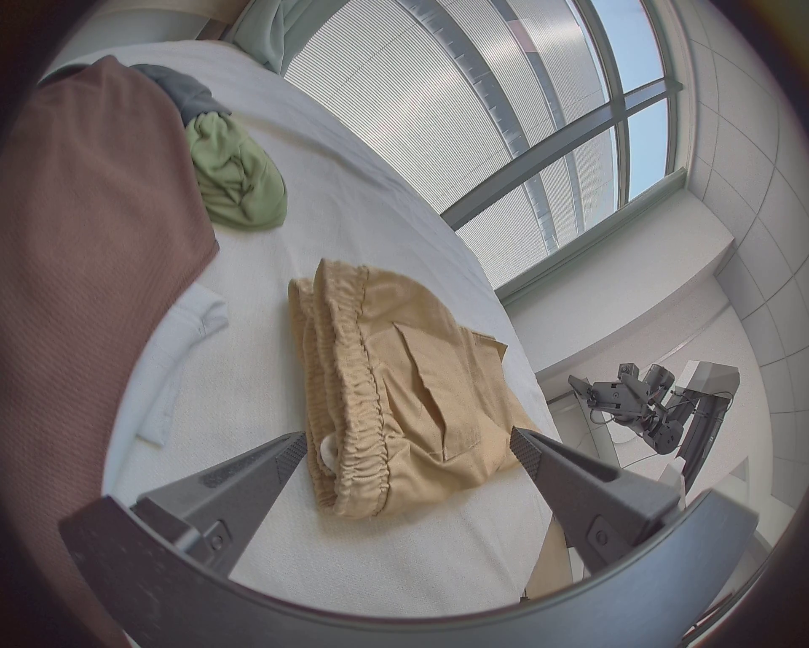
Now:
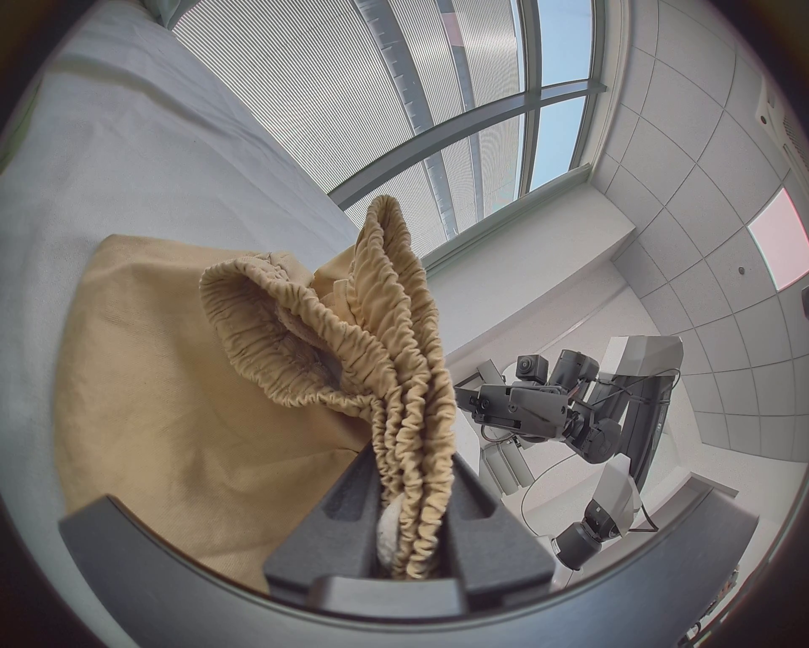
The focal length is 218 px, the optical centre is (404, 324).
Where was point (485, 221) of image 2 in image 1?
[586, 234]
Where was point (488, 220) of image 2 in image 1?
[590, 233]
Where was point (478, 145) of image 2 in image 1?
[574, 161]
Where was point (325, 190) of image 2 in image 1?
[438, 213]
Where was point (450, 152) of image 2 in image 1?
[548, 170]
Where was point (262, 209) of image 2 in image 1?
[428, 252]
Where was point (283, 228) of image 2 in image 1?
[440, 264]
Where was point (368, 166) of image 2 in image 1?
[474, 189]
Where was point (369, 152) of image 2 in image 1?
[475, 177]
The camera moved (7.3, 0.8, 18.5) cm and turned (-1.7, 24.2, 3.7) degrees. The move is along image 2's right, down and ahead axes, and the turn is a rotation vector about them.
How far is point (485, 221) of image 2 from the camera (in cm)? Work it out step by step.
Same point in image 1: (586, 234)
Lens distortion: too large to triangulate
Estimated depth ≈ 183.4 cm
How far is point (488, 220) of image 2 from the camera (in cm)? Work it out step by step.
Same point in image 1: (590, 233)
Lens distortion: too large to triangulate
Estimated depth ≈ 182.0 cm
